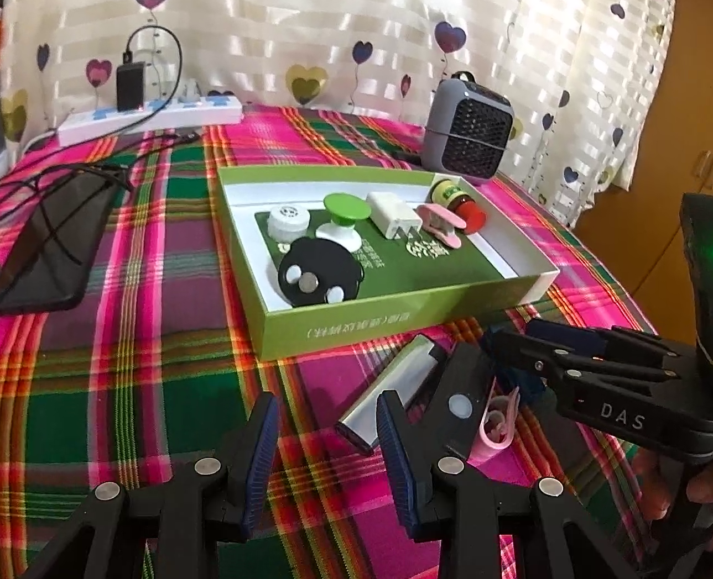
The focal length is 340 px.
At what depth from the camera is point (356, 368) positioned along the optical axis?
0.560 ft

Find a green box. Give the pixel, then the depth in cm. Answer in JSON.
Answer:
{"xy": [397, 325], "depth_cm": 18.3}

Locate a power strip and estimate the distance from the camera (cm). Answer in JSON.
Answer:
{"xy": [156, 122], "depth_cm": 33.9}

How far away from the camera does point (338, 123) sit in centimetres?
49.2

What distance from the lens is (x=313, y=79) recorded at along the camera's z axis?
1.603 feet

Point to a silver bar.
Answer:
[397,384]

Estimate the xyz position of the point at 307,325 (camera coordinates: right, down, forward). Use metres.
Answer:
(-0.021, 0.016, 0.149)

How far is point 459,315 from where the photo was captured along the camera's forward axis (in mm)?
211

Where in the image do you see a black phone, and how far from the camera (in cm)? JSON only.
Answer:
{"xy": [49, 250], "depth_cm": 15.6}

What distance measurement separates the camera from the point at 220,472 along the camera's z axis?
0.068 meters

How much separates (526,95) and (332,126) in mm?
501

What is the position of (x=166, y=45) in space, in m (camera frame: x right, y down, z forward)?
(-0.262, -0.366, 0.344)

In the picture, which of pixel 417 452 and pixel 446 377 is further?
pixel 446 377

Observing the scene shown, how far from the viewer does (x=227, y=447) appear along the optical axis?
79 millimetres

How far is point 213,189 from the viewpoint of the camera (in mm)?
259

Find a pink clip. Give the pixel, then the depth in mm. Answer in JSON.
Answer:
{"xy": [494, 424], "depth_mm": 153}

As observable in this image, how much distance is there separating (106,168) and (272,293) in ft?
0.647

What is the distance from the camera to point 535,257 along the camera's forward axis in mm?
266

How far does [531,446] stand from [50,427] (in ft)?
0.813

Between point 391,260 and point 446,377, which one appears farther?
point 391,260

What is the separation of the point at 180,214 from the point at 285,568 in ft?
0.761

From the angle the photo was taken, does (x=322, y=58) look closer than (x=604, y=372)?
No
